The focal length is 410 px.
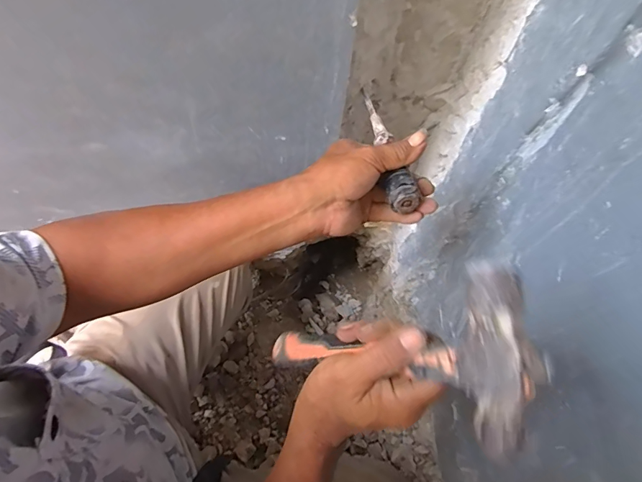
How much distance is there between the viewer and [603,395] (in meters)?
0.324

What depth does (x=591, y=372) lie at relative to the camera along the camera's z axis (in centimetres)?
33.8

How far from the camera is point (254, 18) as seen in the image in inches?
15.01

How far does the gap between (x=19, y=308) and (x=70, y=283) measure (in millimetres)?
45

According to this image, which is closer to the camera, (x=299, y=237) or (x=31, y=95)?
(x=299, y=237)

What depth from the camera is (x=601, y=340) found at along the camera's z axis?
12.93 inches

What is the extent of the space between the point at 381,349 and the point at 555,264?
0.210 meters

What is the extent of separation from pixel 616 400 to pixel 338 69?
39.0 centimetres

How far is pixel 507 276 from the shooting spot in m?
0.246

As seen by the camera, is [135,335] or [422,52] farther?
[135,335]

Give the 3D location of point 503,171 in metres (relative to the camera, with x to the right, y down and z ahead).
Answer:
(0.205, -0.078, 0.465)

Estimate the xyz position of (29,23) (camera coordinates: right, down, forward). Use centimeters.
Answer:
(-26.8, -20.0, 36.9)

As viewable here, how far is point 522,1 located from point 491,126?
125 mm

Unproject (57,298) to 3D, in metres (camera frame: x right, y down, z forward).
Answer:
(-0.220, 0.048, 0.331)

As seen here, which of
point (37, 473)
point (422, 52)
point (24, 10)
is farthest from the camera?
point (422, 52)

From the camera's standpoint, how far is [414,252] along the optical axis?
75.8 centimetres

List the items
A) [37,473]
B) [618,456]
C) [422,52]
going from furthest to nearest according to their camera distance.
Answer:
[422,52]
[618,456]
[37,473]

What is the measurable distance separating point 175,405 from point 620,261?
54.5cm

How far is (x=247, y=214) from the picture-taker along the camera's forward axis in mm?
358

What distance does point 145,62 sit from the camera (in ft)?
1.367

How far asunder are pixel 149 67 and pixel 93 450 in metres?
0.365

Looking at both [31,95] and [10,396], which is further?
[31,95]

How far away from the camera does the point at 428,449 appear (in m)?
0.733
